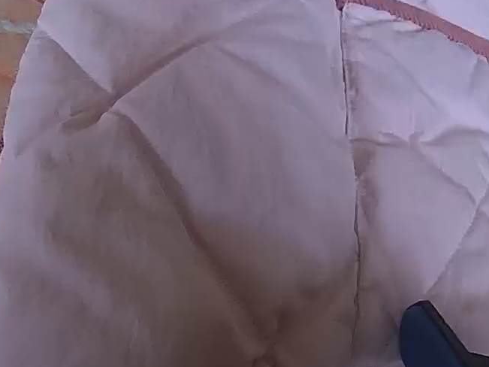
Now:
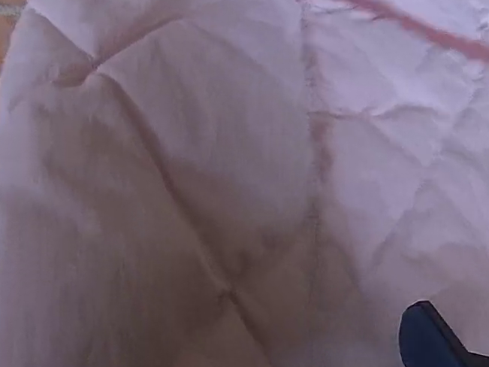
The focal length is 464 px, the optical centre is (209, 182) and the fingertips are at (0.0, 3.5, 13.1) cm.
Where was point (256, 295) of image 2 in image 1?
[294, 355]
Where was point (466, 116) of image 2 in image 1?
out of view
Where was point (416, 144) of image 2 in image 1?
[467, 172]
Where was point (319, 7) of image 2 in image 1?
[359, 19]
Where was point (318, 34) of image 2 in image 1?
[360, 49]
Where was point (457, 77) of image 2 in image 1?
out of view
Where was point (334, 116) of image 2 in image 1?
[379, 144]
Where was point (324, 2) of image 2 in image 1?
[364, 13]
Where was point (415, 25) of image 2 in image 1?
[460, 36]
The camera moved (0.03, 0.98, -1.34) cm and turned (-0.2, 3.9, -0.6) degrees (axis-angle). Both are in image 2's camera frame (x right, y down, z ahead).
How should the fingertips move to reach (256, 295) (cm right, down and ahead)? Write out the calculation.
In image 1: (294, 355)
Lens distortion: too large to triangulate
Depth ≈ 11.1 cm
Right of the camera = (x - centre x) × depth / focal length = (256 - 209) × 11.1 / 464 = 1.1 cm
Down from the camera = (y - centre y) × depth / focal length = (295 - 182) × 11.1 / 464 = 2.7 cm
From the fingertips = (right, down, depth) - fingertips = (1.1, 2.7, 11.1) - (0.0, 3.5, 13.1) = (1.1, -0.8, -2.0) cm
Would closing now pinch that exact spot? maybe
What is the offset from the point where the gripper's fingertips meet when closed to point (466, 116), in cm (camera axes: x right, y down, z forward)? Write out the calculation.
In image 1: out of view, so can't triangulate
Depth ≈ 15.5 cm
Right of the camera ≈ 9.7 cm
Down from the camera ≈ -2.5 cm
From the fingertips = (right, down, depth) - fingertips = (9.7, -2.5, 15.5) - (0.0, 3.5, 13.1) = (9.7, -6.0, 2.4) cm
Would closing now pinch that exact spot? no
